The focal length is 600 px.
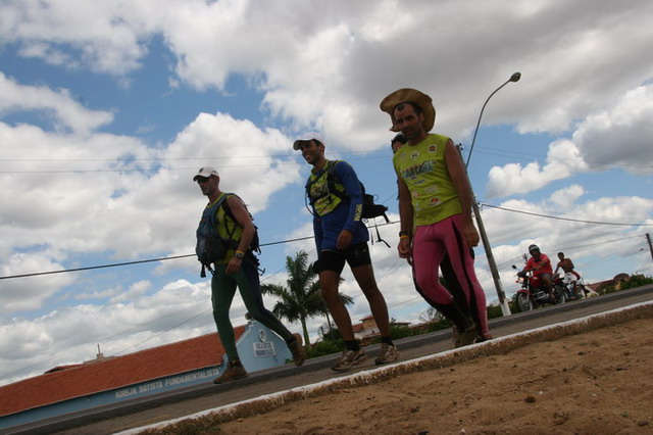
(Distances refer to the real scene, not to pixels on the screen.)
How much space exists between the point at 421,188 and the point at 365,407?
87.4 inches

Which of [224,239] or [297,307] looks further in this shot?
[297,307]

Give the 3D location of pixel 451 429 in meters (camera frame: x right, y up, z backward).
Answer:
(0.47, -0.80, -2.27)

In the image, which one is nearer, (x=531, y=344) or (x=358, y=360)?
(x=531, y=344)

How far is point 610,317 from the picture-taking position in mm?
4559

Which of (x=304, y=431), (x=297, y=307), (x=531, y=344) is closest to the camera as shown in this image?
(x=304, y=431)

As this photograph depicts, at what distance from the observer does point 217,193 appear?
605 centimetres

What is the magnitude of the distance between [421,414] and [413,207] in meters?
2.43

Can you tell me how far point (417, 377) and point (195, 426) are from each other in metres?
1.27

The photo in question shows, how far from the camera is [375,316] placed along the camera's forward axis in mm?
5035

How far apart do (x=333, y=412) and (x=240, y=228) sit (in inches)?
125

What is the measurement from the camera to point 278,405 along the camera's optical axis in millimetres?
3188

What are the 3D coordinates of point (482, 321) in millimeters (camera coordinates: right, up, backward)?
(1179, -784, -4562)

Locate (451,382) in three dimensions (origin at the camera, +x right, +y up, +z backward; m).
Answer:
(0.64, -0.85, -3.11)

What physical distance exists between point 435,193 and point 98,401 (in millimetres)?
39515

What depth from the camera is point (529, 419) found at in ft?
7.30

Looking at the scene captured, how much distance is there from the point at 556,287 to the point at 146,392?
3190cm

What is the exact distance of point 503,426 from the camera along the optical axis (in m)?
2.19

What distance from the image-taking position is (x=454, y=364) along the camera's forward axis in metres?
3.65

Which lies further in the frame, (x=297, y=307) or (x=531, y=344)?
(x=297, y=307)

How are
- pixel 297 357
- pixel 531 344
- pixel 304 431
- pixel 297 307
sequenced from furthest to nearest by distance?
pixel 297 307
pixel 297 357
pixel 531 344
pixel 304 431

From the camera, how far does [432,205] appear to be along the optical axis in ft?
15.0

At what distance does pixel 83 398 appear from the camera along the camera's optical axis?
38500 mm
